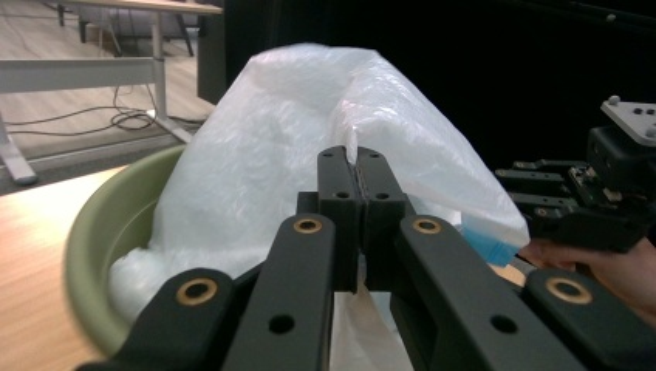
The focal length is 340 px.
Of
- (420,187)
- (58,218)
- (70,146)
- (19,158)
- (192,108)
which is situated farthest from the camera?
(192,108)

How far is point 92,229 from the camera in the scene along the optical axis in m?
0.166

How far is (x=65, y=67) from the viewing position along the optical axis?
1550 millimetres

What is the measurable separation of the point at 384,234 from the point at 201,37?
2.192 metres

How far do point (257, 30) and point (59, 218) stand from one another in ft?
4.580

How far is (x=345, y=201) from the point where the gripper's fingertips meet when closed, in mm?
23

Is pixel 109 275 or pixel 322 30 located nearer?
pixel 109 275

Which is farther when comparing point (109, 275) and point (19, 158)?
point (19, 158)

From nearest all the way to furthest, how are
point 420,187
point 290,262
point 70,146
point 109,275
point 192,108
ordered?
point 290,262 → point 420,187 → point 109,275 → point 70,146 → point 192,108

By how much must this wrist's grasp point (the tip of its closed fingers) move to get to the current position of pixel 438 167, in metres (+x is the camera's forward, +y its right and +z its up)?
(0.045, 0.046, 0.003)

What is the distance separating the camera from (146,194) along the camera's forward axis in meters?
0.225

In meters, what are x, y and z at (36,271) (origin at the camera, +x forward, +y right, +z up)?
(0.358, -0.313, -0.092)

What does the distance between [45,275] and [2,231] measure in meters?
0.101

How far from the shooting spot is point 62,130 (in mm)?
1747

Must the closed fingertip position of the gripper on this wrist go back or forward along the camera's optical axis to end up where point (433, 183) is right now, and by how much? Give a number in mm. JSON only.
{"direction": "forward", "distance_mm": 44}

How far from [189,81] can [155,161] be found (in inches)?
114.71

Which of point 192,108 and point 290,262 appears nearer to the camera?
point 290,262

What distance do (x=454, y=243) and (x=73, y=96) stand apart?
265.0cm

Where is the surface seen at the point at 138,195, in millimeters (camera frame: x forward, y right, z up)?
(218, -124, -6)

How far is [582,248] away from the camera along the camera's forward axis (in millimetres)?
231

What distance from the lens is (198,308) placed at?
0.058m

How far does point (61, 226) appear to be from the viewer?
416mm

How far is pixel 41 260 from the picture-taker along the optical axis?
1.213 ft

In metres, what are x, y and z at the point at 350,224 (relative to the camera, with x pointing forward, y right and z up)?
(0.087, 0.006, -0.010)

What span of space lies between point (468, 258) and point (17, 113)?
2445 millimetres

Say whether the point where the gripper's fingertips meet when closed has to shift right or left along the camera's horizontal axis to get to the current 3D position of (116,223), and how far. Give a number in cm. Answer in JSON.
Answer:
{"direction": "left", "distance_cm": 12.9}

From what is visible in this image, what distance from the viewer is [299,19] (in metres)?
1.534
